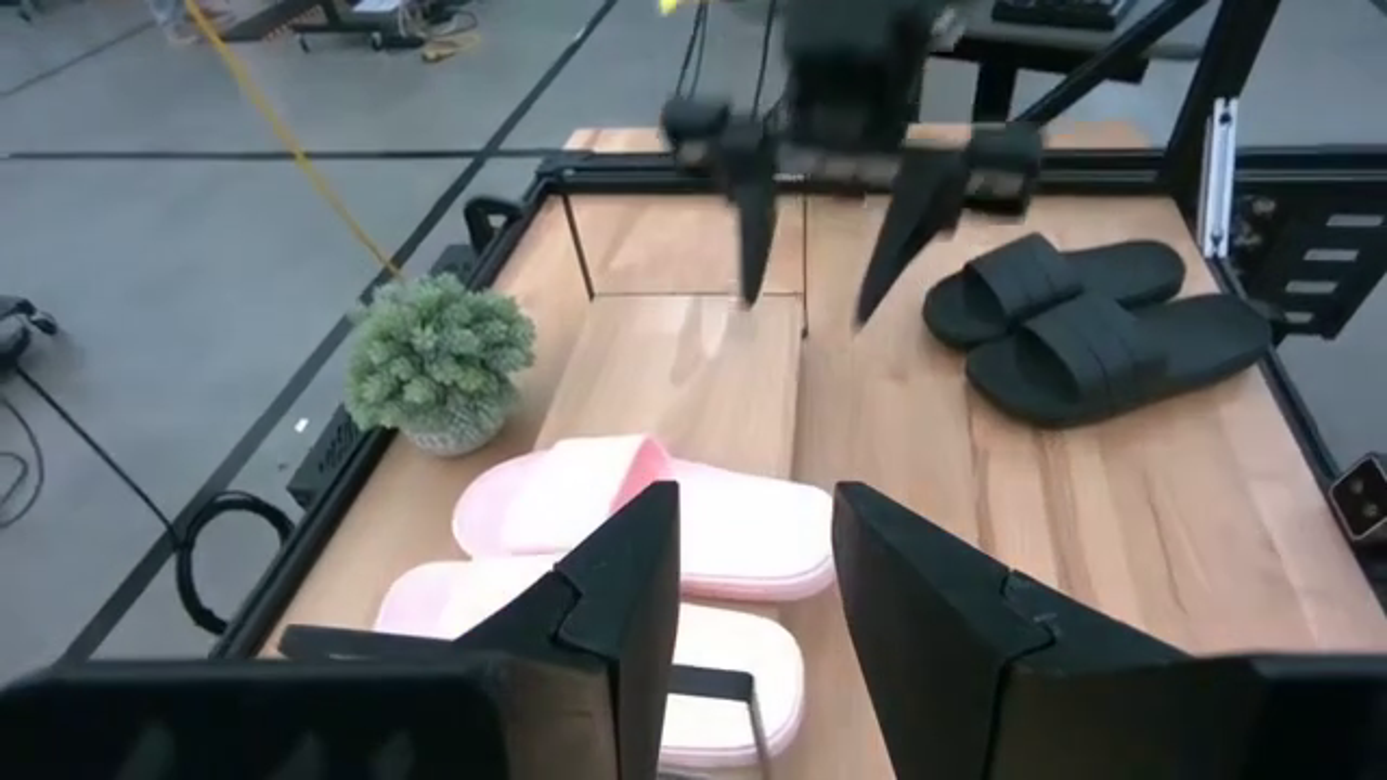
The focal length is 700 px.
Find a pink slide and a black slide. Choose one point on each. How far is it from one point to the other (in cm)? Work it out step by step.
Pink slide: at (532, 508), depth ≈ 43.4 cm
Black slide: at (1023, 278), depth ≈ 59.2 cm
Difference across the image ≈ 41.5 cm
Depth difference = 59.2 - 43.4 = 15.8 cm
Straight-line distance = √(difference across the image² + depth difference²) = √(41.5² + 15.8²) = 44.4 cm
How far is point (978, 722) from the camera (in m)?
0.064
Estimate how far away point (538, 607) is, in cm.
6.7
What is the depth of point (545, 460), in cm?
46.6
